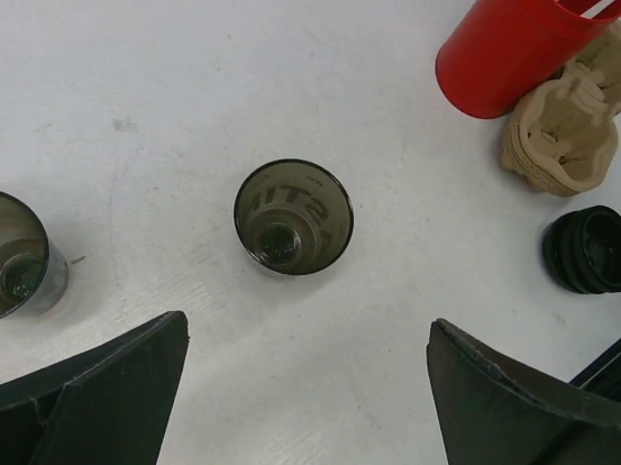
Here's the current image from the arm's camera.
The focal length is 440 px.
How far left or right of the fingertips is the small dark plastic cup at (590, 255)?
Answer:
28cm right, roughly.
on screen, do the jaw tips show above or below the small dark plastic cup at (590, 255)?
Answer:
The jaw tips appear below the small dark plastic cup at (590, 255) in the picture.
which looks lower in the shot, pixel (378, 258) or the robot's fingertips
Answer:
The robot's fingertips are lower in the shot.
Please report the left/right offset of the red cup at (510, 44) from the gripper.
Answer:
It's 17cm right.
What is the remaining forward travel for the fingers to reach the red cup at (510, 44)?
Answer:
Approximately 33cm.
